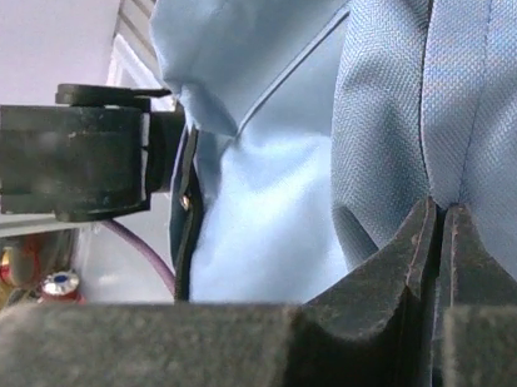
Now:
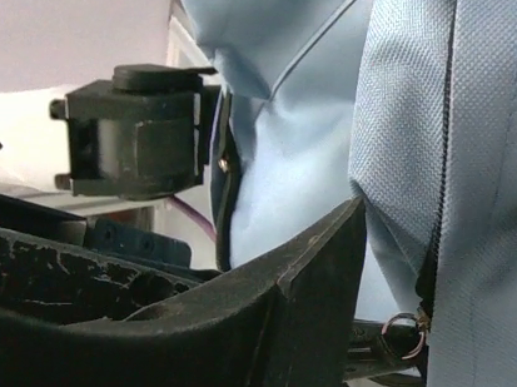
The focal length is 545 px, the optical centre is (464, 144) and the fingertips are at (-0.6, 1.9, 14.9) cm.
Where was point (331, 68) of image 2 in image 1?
[302, 101]
